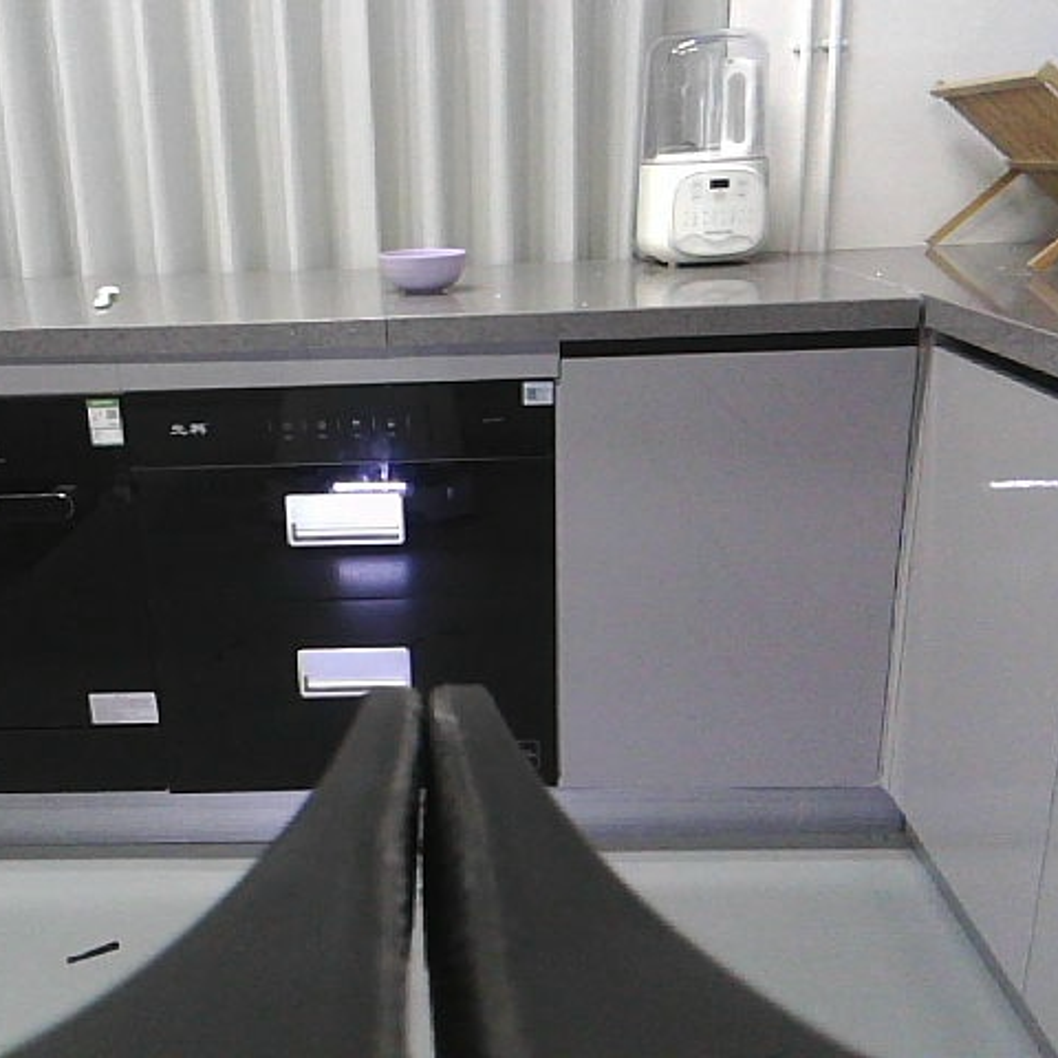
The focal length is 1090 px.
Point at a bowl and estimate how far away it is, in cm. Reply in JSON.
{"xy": [426, 270], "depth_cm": 157.6}
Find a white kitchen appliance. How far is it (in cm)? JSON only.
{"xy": [702, 197], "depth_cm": 174.9}
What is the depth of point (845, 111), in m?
1.894
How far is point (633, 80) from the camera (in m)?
1.902
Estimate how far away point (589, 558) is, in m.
1.509
